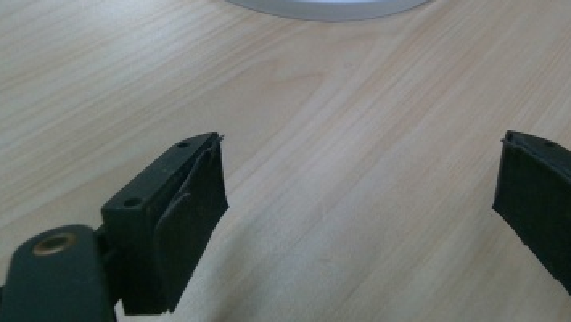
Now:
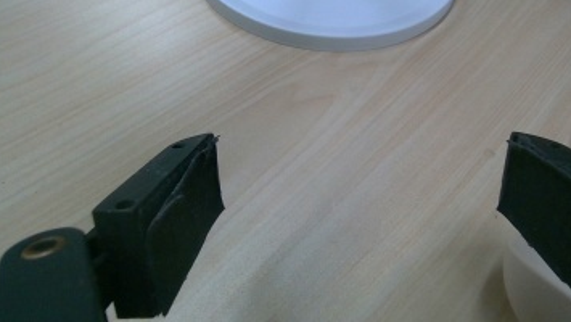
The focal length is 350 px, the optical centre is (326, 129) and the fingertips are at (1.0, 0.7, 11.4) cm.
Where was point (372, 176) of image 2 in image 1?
[373, 172]
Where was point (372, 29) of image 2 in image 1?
out of view
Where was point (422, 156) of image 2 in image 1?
[434, 147]
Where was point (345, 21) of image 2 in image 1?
out of view
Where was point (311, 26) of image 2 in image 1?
out of view
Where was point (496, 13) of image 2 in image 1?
out of view
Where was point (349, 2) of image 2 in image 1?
out of view
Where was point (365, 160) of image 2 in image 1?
[364, 152]
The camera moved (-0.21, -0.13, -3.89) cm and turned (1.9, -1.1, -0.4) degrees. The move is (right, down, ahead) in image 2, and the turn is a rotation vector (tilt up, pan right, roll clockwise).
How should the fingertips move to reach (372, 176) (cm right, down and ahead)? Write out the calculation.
Match in image 1: (373, 172)
Lens distortion: small
Without the rotation = (373, 172) rotated by (-1.9, 1.1, 0.4) degrees = (380, 184)
Disparity in x = 380 - 372 = 8 px, too small to triangulate
Depth ~ 18.4 cm
Right of the camera = (x - centre x) * depth / focal length = (372 - 326) * 18.4 / 350 = 2.4 cm
Down from the camera = (y - centre y) * depth / focal length = (176 - 129) * 18.4 / 350 = 2.5 cm
From the fingertips = (right, down, depth) - fingertips = (2.4, 2.5, 18.4) - (1.0, 0.7, 11.4) = (1.4, 1.8, 7.0) cm
Would the fingertips close on that exact spot? no
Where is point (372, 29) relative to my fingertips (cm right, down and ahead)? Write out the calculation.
Match in image 1: out of view, so can't triangulate
Depth ~ 22.8 cm
Right of the camera = (x - centre x) * depth / focal length = (372 - 326) * 22.8 / 350 = 3.0 cm
Down from the camera = (y - centre y) * depth / focal length = (29 - 129) * 22.8 / 350 = -6.5 cm
From the fingertips = (right, down, depth) - fingertips = (3.0, -6.5, 22.8) - (1.0, 0.7, 11.4) = (2.0, -7.2, 11.4) cm
Would the fingertips close on that exact spot? no
